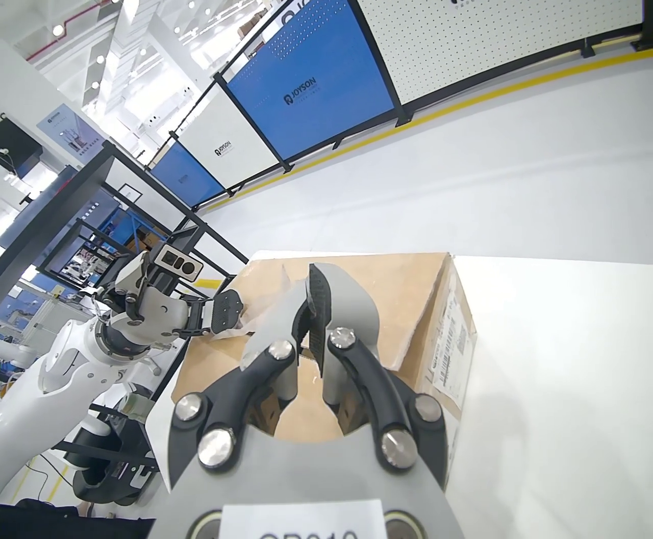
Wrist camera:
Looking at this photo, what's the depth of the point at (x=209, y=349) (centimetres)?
33.0 centimetres
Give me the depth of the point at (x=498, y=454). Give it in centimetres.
23.5 centimetres
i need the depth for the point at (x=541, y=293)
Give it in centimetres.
29.1 centimetres
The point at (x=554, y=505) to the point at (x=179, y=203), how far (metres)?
0.991 metres
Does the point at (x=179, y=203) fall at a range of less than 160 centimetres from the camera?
Yep
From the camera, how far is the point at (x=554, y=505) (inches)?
7.4 inches
